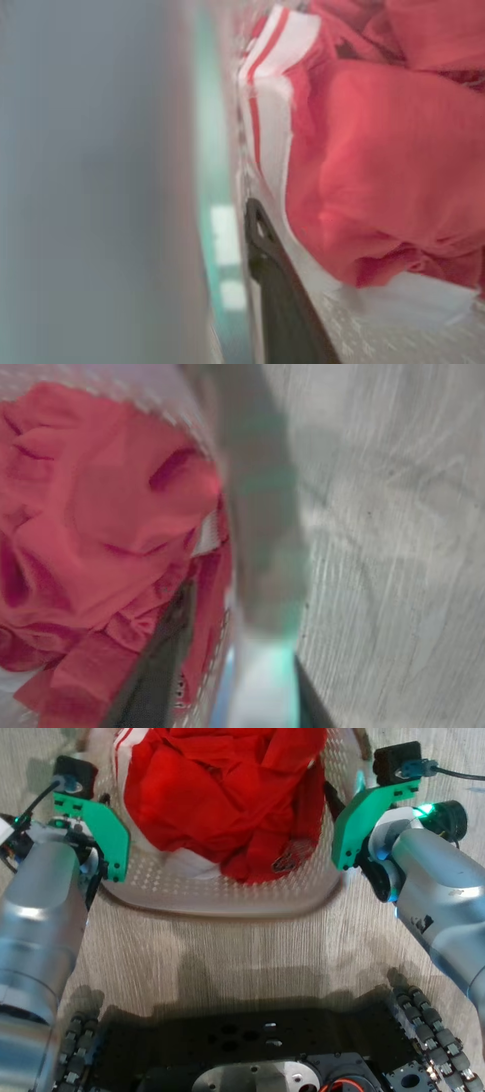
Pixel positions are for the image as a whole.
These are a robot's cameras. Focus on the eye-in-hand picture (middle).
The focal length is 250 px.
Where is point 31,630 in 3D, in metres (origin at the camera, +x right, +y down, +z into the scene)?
(-0.160, 0.064, 0.170)

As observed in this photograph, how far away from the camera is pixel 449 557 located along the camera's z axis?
0.632 feet

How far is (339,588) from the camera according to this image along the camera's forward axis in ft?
0.667

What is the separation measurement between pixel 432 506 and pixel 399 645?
0.350ft

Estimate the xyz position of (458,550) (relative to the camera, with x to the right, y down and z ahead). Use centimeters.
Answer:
(15.5, 0.3, 19.1)

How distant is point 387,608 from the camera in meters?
0.201

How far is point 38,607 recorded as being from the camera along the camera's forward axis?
0.511 feet

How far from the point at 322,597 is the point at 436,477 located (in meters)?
0.117

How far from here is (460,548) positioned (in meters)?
0.191

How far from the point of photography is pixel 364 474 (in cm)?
19.2

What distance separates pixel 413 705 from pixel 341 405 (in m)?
0.239

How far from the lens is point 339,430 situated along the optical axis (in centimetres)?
19.0

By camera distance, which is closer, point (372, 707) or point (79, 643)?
point (79, 643)

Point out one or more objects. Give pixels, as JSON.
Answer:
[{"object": "clothing", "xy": [59, 515]}]

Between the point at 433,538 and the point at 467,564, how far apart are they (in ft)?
0.098

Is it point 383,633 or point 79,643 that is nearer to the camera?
point 79,643

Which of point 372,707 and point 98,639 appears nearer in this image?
point 98,639

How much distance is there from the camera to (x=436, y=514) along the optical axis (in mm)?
190
